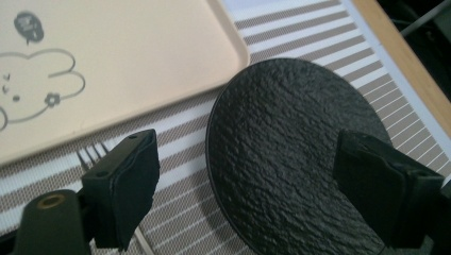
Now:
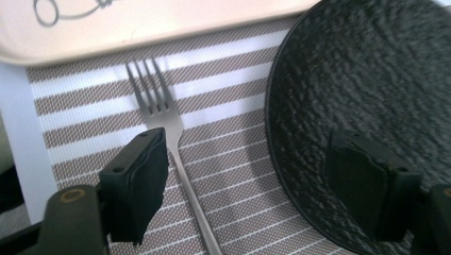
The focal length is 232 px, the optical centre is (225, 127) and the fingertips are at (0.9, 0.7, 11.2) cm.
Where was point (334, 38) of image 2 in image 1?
[253, 100]
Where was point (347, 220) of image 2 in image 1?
[300, 250]
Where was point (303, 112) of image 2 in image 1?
[241, 162]
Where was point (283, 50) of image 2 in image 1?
[213, 116]
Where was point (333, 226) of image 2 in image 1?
out of view
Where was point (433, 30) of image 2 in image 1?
[322, 82]
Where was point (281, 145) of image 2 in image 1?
[227, 195]
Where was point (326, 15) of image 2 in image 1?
[241, 84]
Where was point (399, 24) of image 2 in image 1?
[298, 82]
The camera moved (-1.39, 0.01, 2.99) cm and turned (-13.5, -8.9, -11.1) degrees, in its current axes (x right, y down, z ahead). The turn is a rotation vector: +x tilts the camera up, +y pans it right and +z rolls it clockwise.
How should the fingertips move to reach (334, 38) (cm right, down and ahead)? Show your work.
In image 1: (253, 100)
Lens distortion: small
Without the rotation = (253, 100) rotated by (13.5, 8.9, 11.1) degrees = (304, 51)
Parallax in x = 304 − 334 = -30 px
Pixels from centre = 304 − 225 = 79 px
Depth = (focal length × move right − pixels from centre × move ahead) / parallax = (232 × (-1.39) − 79 × 2.99) / (-30) = (-322.48 − 236.21) / (-30) = -558.69 / (-30) = 18.6 cm
Right of the camera = (x − centre x) × depth / focal length = (334 − 225) × 18.6 / 232 = 8.7 cm
Down from the camera = (y − centre y) × depth / focal length = (38 − 127) × 18.6 / 232 = -7.1 cm
From the fingertips = (right, down, depth) − fingertips = (8.7, -7.1, 18.6) − (0.9, 0.7, 11.2) = (7.8, -7.8, 7.4) cm
Between the fingers? no
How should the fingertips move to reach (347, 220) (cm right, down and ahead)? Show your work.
In image 1: (300, 250)
Lens distortion: small
Without the rotation = (300, 250) rotated by (13.5, 8.9, 11.1) degrees = (313, 206)
Parallax in x = 313 − 347 = -34 px
Pixels from centre = 313 − 225 = 88 px
Depth = (focal length × move right − pixels from centre × move ahead) / parallax = (232 × (-1.39) − 88 × 2.99) / (-34) = (-322.48 − 263.12) / (-34) = -585.6 / (-34) = 17.2 cm
Right of the camera = (x − centre x) × depth / focal length = (347 − 225) × 17.2 / 232 = 9.0 cm
Down from the camera = (y − centre y) × depth / focal length = (220 − 127) × 17.2 / 232 = 6.9 cm
From the fingertips = (right, down, depth) − fingertips = (9.0, 6.9, 17.2) − (0.9, 0.7, 11.2) = (8.1, 6.2, 6.0) cm
Between the fingers? no
